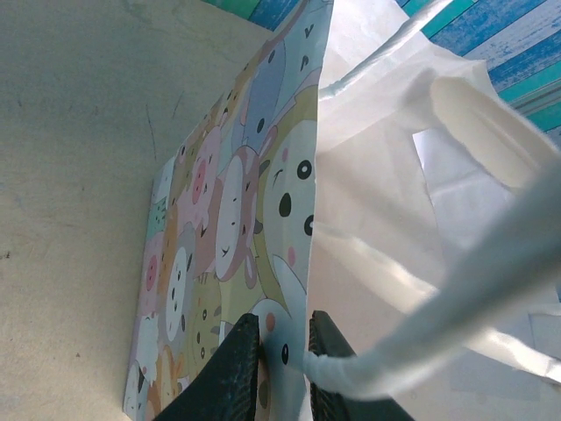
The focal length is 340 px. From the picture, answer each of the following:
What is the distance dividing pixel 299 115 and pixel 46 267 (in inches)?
10.45

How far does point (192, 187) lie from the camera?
8.06 inches

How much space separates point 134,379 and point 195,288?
145 mm

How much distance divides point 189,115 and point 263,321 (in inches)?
12.88

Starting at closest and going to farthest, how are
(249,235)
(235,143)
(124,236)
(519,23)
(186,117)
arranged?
1. (249,235)
2. (235,143)
3. (124,236)
4. (186,117)
5. (519,23)

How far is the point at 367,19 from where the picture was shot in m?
0.154

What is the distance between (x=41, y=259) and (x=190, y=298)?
0.178 meters

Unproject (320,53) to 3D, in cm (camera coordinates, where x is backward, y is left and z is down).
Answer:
(-10.7, -1.2, -4.9)

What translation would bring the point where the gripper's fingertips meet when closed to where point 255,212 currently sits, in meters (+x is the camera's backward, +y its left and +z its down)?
(-0.027, 0.010, -0.033)

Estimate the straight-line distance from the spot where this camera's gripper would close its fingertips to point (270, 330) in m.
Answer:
0.006

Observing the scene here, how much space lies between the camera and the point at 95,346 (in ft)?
0.907

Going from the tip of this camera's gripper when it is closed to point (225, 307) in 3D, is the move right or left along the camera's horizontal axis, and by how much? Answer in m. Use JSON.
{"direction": "left", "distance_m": 0.022}

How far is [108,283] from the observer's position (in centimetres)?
29.4

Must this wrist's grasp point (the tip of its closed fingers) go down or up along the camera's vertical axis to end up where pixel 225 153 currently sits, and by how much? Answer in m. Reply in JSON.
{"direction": "up", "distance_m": 0.061}

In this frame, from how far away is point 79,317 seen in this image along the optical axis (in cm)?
27.5

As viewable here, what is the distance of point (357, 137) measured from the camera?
10.38 inches

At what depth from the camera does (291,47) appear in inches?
4.90

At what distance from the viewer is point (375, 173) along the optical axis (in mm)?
263

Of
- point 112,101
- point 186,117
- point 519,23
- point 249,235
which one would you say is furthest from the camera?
point 519,23

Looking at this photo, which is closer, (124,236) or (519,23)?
(124,236)

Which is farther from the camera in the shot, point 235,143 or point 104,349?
point 104,349

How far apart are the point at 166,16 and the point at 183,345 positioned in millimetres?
385

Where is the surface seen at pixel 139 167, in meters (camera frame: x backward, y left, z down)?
(-0.336, 0.140, -0.042)

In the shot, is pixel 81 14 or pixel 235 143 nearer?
pixel 235 143

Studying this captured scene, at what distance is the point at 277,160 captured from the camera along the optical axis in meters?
0.114

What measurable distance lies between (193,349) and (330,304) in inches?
5.21

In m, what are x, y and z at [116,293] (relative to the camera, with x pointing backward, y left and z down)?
(-0.295, 0.144, 0.072)
